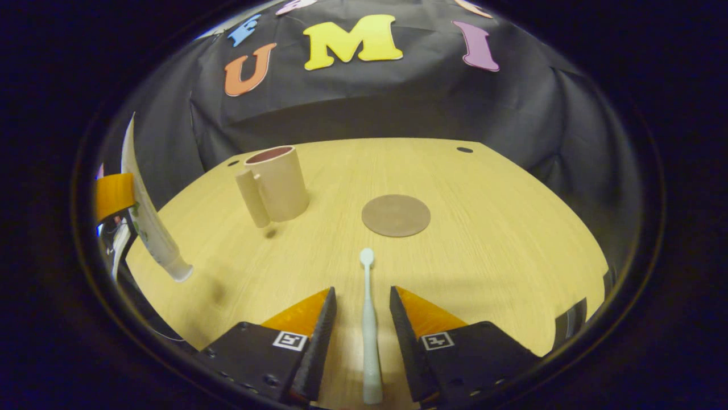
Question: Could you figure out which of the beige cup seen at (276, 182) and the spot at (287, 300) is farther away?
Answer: beige cup seen at (276, 182)

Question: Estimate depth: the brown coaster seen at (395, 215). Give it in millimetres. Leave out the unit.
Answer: 238

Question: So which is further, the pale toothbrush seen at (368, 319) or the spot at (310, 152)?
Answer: spot at (310, 152)

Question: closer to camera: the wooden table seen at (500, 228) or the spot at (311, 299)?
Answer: spot at (311, 299)

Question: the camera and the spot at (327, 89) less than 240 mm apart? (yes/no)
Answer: No.

